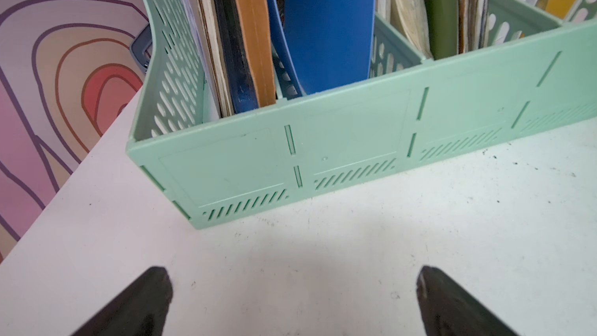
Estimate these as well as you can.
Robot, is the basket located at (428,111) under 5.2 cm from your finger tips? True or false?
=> False.
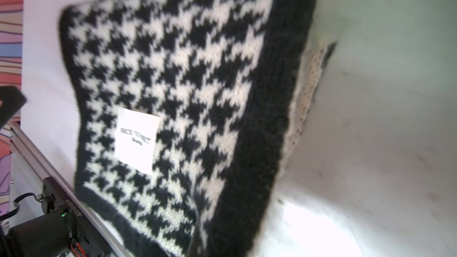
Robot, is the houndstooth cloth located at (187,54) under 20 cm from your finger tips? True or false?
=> True.
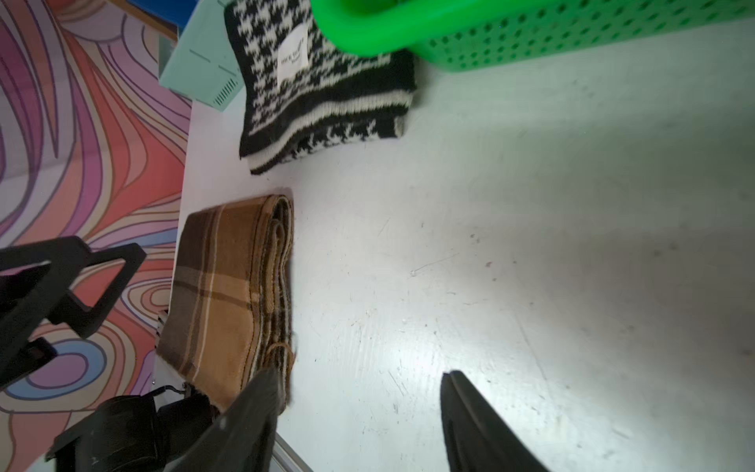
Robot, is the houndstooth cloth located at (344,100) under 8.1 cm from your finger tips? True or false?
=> False.
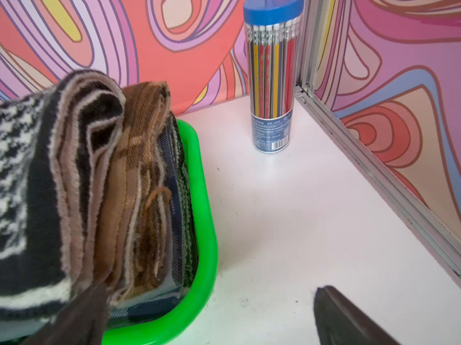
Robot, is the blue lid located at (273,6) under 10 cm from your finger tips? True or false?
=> False.
